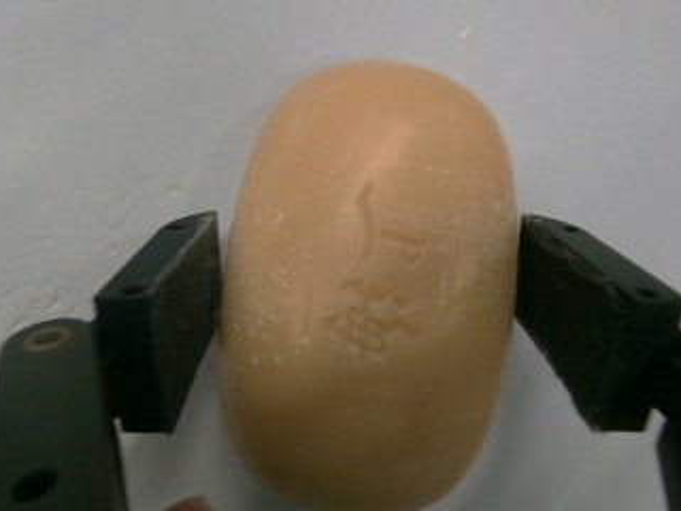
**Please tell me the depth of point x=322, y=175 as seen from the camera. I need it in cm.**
It's 8.1cm away.

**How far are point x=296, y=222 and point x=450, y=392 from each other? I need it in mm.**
Somewhere around 39mm.

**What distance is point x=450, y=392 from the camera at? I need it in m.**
Looks like 0.079m.

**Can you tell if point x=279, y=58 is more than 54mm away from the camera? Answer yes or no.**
Yes

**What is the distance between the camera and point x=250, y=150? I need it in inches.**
Close to 4.4in.

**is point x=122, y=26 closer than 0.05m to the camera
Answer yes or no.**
No

